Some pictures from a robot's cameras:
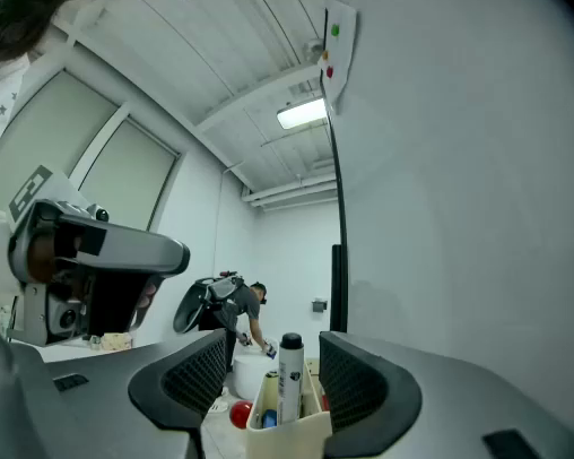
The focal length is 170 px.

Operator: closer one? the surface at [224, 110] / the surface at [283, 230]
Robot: The surface at [224, 110].
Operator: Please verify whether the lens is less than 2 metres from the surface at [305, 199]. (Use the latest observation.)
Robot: No.
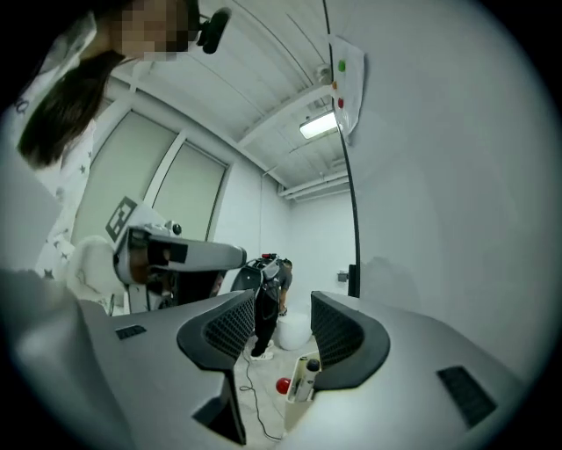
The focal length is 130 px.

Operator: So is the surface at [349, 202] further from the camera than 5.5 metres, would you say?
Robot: No.
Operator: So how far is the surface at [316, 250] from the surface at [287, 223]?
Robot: 0.82 metres.
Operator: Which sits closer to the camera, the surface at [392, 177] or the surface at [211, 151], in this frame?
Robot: The surface at [392, 177].
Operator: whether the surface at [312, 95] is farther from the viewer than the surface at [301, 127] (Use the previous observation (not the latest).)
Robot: No.
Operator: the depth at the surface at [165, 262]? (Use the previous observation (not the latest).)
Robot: 0.10 metres.
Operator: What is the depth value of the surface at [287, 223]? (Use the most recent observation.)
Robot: 2.75 metres.
